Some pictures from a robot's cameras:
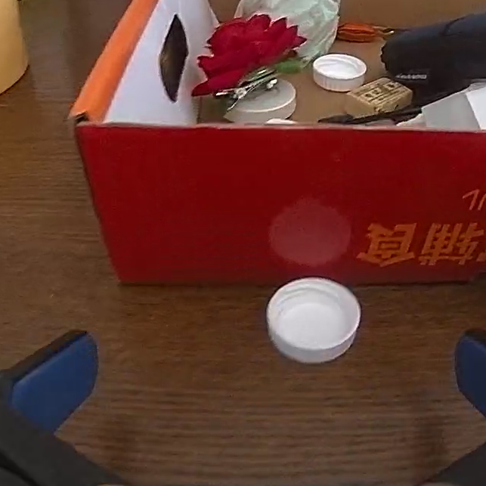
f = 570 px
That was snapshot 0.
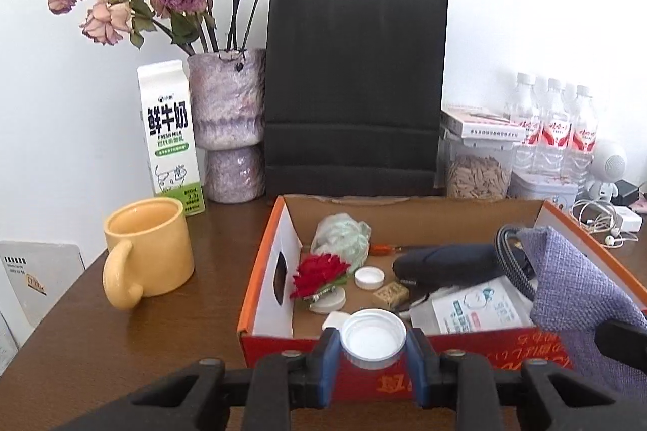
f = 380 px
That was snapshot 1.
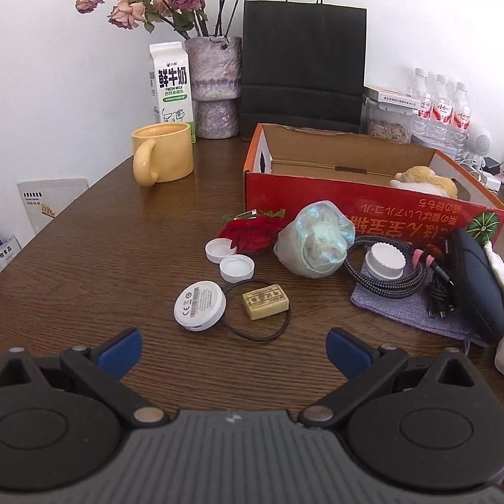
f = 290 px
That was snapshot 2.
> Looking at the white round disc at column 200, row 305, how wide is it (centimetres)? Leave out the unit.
4.1
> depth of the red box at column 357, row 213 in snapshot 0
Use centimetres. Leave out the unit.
17.4
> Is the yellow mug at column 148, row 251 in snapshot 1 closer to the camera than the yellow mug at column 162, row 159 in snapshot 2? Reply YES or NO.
YES.
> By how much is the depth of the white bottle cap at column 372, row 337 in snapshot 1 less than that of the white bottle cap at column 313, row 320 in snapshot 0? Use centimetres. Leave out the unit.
3.4
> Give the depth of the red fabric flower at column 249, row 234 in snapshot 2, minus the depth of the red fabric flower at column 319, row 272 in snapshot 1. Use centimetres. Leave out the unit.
-7.3
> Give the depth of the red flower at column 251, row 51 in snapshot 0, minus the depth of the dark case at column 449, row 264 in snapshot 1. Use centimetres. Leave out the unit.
-4.9
